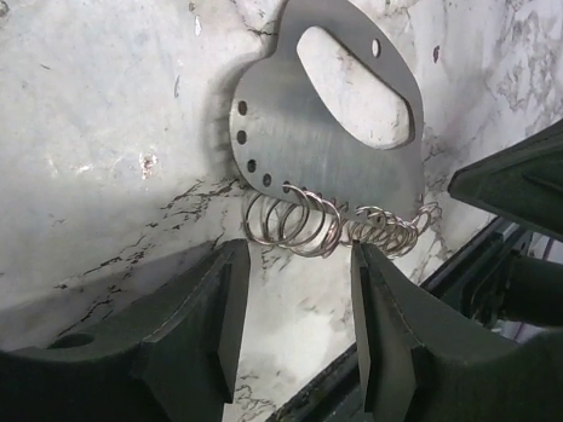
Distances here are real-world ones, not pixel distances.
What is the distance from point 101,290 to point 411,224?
18.0cm

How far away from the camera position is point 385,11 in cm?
20.1

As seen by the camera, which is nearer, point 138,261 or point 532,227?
point 138,261

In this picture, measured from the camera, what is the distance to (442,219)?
0.993 feet

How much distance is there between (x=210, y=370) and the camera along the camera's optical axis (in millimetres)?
110

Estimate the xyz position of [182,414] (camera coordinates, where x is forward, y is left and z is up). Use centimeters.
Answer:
(8.9, 1.8, -3.7)

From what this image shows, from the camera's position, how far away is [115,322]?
8.7cm

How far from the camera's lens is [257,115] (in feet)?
0.487

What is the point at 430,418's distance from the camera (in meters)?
0.061

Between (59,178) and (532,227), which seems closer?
(59,178)

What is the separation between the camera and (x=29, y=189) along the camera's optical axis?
0.348 ft

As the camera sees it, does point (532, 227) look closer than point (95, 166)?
No

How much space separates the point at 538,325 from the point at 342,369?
256 millimetres

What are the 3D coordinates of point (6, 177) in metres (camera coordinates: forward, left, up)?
(0.102, 0.057, 0.007)

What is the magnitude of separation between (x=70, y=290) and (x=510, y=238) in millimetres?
422

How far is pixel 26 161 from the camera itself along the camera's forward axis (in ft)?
0.343

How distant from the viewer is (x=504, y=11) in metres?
0.323

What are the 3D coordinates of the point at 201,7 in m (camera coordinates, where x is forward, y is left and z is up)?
(0.129, 0.022, 0.056)

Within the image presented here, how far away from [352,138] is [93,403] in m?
0.160

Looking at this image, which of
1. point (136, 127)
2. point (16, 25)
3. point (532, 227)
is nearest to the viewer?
point (16, 25)

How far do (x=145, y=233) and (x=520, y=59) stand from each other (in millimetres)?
365

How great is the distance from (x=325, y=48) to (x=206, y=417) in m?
0.129

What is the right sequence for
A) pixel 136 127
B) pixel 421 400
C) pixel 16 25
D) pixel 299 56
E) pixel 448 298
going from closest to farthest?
1. pixel 421 400
2. pixel 16 25
3. pixel 136 127
4. pixel 299 56
5. pixel 448 298
